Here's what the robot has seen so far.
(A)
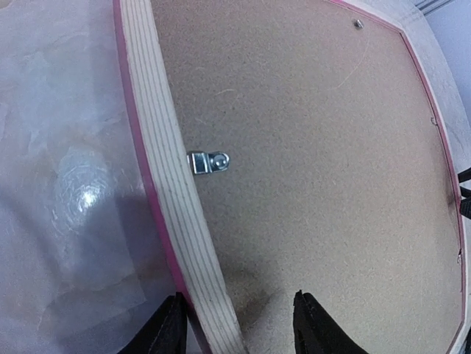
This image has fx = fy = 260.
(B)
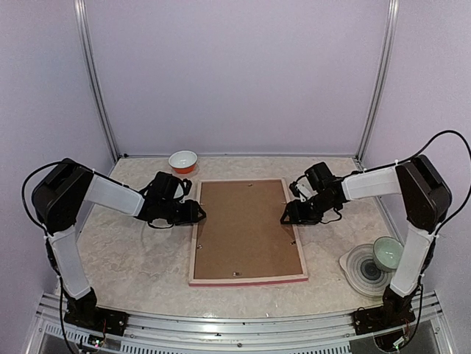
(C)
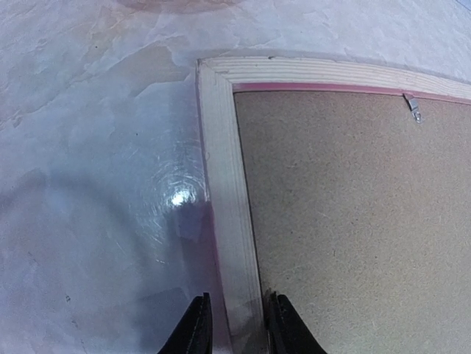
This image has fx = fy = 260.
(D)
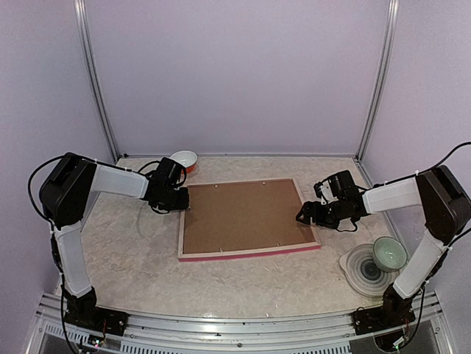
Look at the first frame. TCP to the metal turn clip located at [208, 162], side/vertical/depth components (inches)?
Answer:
left 0 inches / up 2 inches / forward 2 inches
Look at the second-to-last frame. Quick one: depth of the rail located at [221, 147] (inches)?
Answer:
roughly 4 inches
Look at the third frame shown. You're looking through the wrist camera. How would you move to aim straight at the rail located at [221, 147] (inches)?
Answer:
left 0 inches / up 2 inches
